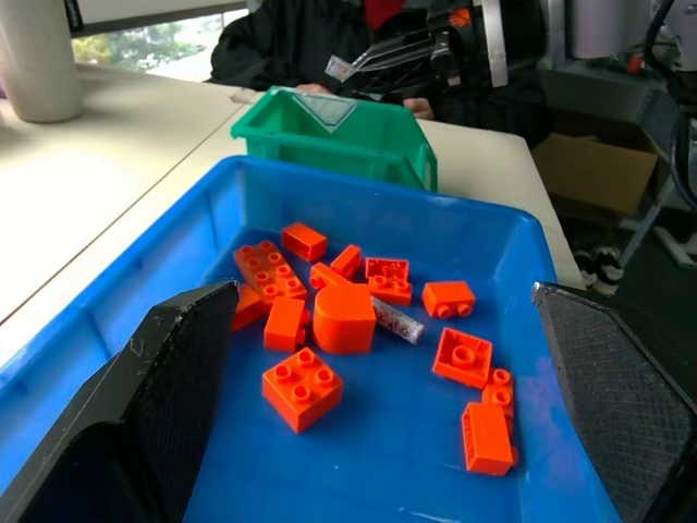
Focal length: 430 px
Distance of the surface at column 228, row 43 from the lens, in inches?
Roughly 34.3 inches.
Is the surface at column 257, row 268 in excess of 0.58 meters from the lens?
No.
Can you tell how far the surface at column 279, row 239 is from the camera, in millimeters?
335 millimeters from the camera.
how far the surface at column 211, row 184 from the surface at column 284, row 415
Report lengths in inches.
The distance is about 6.4 inches.
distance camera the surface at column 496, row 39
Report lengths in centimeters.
Roughly 26.7 centimeters from the viewpoint.
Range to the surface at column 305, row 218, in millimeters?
Roughly 332 millimeters.
